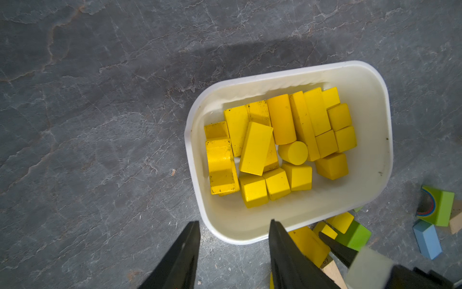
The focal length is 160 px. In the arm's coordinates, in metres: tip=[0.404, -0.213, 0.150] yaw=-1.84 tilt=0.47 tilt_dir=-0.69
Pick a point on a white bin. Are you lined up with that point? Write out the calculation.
White bin: at (375, 82)
Spot straight below the gripper: (216, 185)
Error right in the image ≈ 0.193 m
Error up in the image ≈ 0.110 m
Image right, in the arm's axes = (cos(yaw), sin(yaw)) = (cos(-1.84), sin(-1.84)) = (-0.266, -0.964)
Image up, in the arm's axes = (-sin(yaw), cos(yaw)) = (0.964, -0.266)
Move = error right × image right + error up × image up = 0.193 × (-0.266, -0.964) + 0.110 × (0.964, -0.266) = (0.055, -0.215) m
New position = tip + move = (0.404, -0.213) + (0.055, -0.215) = (0.459, -0.428) m
Distance to move = √(0.055² + (-0.215)²) = 0.222 m
Lined up (within 0.02 m)? 0.222 ≥ 0.02, so no
